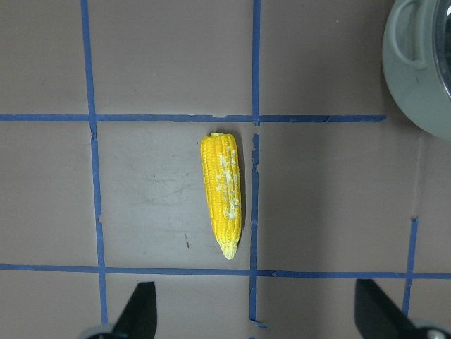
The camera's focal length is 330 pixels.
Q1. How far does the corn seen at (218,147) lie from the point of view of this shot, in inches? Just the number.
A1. 17.7

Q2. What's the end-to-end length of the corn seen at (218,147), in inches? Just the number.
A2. 7.4

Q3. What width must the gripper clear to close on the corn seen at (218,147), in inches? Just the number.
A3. 1.9

